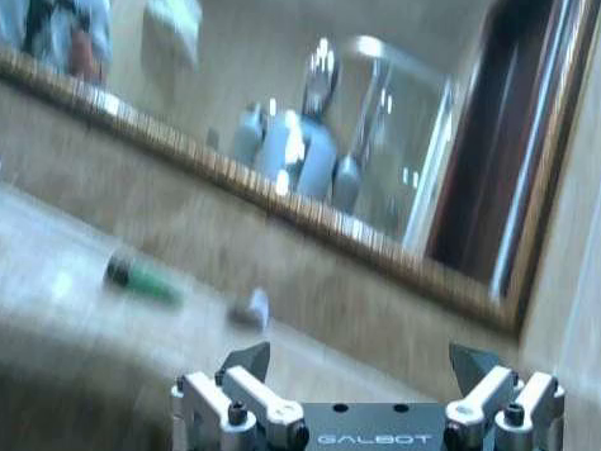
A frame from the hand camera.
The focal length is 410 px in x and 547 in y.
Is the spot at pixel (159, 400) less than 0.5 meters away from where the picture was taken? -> yes
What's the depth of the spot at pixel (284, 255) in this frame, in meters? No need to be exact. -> Somewhere near 0.72 meters.
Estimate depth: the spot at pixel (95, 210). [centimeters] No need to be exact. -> Its depth is about 74 centimeters.
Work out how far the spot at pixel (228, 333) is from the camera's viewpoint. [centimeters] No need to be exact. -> It's 54 centimeters away.
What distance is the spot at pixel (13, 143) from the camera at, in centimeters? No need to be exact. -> Looks like 76 centimeters.
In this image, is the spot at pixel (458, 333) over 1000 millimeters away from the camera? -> no
